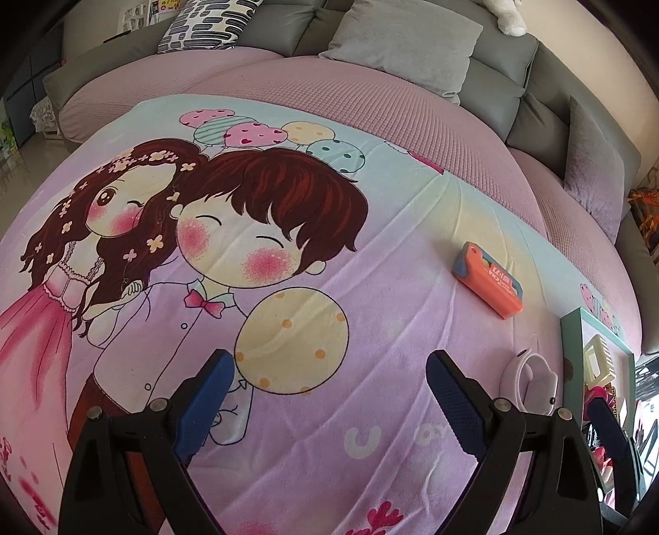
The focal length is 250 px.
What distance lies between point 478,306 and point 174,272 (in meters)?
0.219

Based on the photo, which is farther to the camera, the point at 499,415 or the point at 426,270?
the point at 426,270

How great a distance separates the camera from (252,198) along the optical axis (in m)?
0.171

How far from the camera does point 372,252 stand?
0.172m

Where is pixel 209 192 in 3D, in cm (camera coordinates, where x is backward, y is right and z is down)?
(-16.5, -8.9, -6.8)

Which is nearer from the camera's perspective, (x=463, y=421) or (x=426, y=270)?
(x=463, y=421)

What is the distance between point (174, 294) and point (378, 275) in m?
0.130

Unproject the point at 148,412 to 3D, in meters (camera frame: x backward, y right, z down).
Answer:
(-0.061, -0.060, 0.043)

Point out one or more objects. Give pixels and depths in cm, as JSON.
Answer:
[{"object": "orange box", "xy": [487, 283], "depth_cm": 16.7}]

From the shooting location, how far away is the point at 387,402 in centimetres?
13.0

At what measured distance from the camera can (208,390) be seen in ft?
0.272

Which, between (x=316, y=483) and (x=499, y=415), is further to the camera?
(x=316, y=483)

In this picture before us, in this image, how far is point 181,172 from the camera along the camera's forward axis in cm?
16.9

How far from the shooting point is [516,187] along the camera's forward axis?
1.105 ft

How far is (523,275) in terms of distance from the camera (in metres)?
0.205

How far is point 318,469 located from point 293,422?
3.0 cm

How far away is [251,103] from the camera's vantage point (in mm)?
262

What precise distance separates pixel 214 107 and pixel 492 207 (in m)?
0.371
